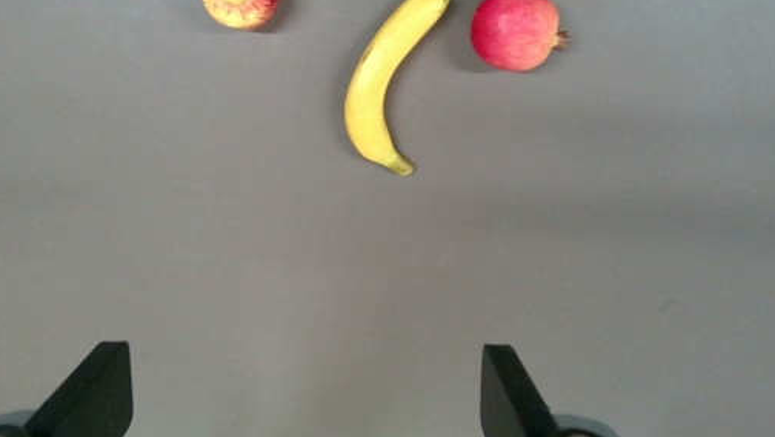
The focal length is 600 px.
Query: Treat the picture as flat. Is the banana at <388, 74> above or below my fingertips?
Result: Above
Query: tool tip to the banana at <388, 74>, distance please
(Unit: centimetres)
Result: Roughly 43.3 cm
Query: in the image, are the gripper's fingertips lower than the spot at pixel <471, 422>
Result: No
